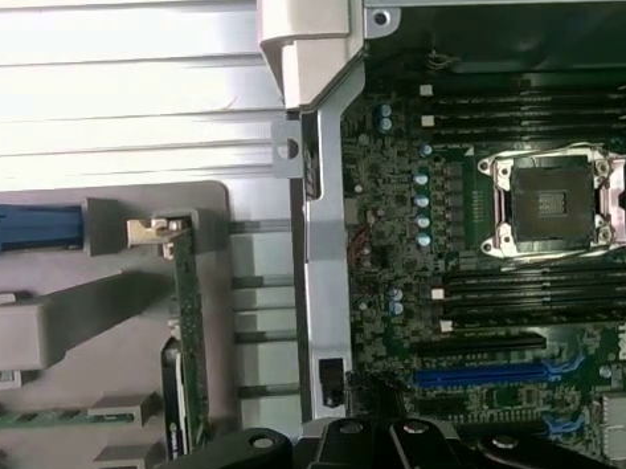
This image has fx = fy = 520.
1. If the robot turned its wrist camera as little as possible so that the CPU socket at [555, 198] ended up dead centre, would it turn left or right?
right
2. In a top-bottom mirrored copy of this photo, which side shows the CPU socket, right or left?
right
